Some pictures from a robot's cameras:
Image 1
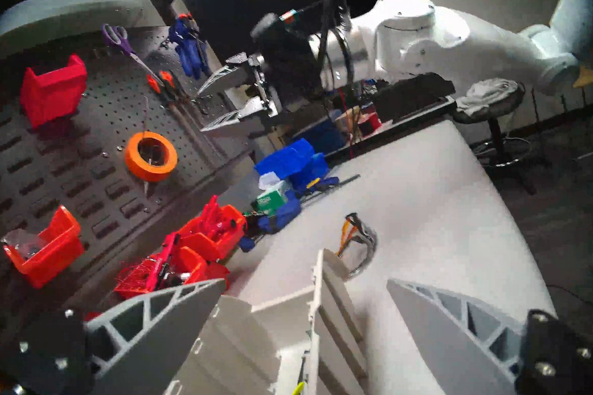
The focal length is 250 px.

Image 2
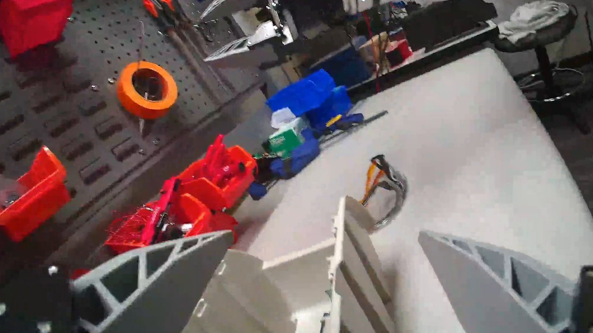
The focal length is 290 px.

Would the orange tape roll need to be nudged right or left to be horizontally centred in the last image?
right
